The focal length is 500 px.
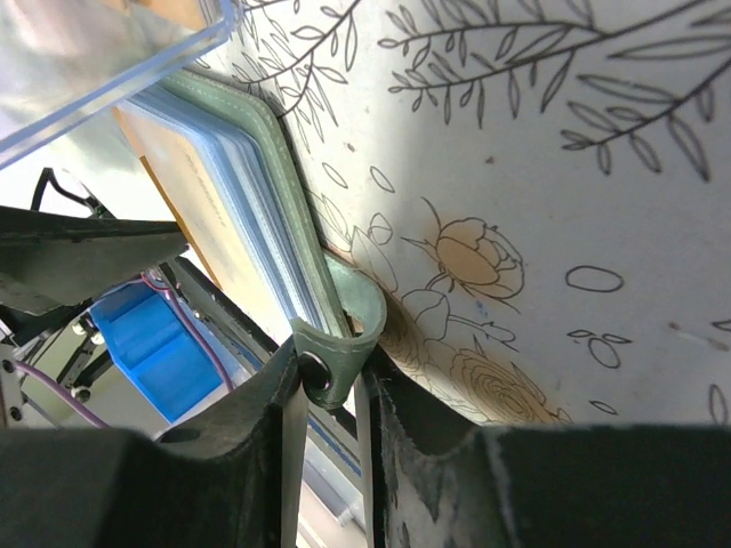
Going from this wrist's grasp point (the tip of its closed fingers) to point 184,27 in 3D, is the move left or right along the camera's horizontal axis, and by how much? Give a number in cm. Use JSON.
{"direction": "left", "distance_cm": 2.2}

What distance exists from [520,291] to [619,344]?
16 mm

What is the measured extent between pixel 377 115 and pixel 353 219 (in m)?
0.032

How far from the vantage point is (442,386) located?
0.128 m

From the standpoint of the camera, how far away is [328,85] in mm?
84

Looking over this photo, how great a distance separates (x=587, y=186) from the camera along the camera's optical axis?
5.8 centimetres

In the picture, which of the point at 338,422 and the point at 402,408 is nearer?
the point at 402,408

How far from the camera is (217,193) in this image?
12.8cm

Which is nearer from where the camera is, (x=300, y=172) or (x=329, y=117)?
(x=329, y=117)

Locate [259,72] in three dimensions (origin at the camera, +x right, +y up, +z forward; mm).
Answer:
(-21, 41, 98)

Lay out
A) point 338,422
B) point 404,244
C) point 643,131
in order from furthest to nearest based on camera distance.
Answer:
1. point 338,422
2. point 404,244
3. point 643,131

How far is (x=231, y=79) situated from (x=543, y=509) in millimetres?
107

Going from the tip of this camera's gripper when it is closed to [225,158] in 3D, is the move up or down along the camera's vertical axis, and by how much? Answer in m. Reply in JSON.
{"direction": "up", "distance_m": 0.047}

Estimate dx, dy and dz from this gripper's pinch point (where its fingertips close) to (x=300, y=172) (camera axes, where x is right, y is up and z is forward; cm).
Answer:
(-0.5, 4.3, -3.5)

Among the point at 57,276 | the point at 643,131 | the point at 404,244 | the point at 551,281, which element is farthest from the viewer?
the point at 57,276

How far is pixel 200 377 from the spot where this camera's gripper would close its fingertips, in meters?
0.765

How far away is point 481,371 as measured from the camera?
10.7 centimetres

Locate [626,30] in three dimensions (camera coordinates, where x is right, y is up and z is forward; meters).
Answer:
(0.023, 0.022, 0.045)

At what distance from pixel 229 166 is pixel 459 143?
0.214ft

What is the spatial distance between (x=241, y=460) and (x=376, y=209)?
58 millimetres

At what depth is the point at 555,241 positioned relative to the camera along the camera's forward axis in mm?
68

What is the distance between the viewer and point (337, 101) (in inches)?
3.34

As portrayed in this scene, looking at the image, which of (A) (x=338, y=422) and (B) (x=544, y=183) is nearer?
(B) (x=544, y=183)

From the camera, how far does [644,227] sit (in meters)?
0.056

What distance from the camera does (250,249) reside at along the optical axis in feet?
0.445

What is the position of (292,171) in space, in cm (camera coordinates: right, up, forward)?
(-1.6, 2.3, 11.0)

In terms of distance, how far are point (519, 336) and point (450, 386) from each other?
0.041m
